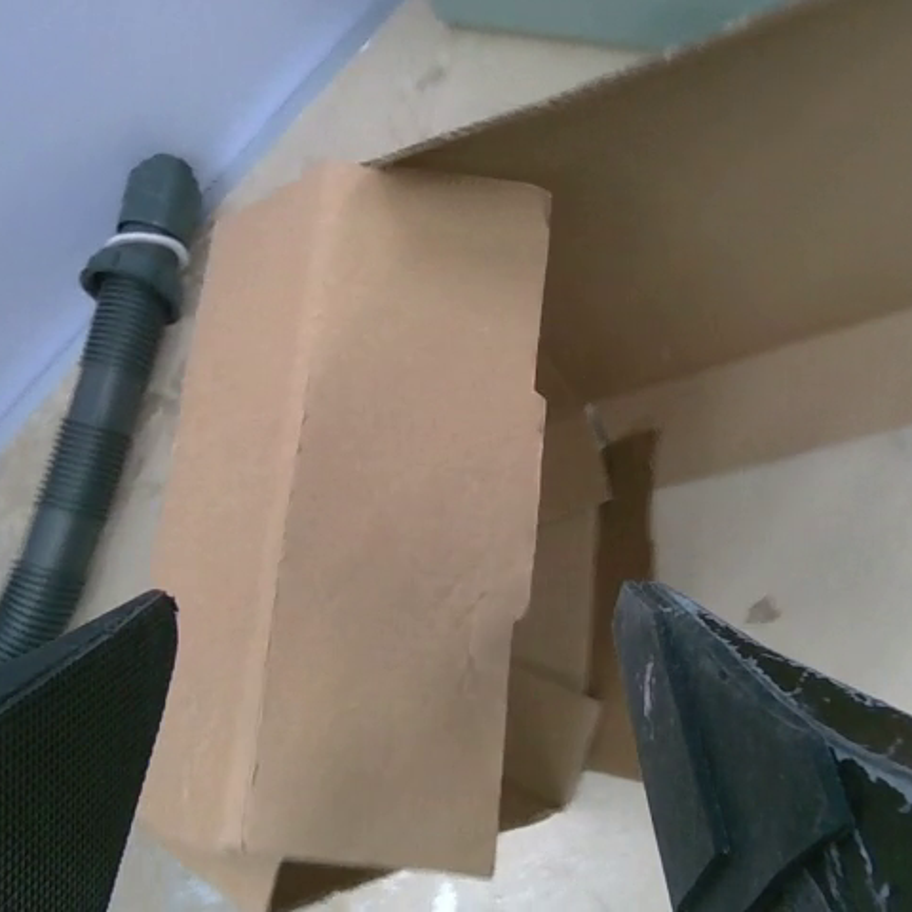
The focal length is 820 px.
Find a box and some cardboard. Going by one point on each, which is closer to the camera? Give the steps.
Box: at (789, 223), depth ≈ 29.9 cm
Cardboard: at (352, 494), depth ≈ 20.2 cm
Comparison: 20.2 < 29.9
Closer to the camera: cardboard
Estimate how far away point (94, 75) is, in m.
0.52
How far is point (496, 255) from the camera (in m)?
0.22
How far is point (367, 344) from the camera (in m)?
0.21
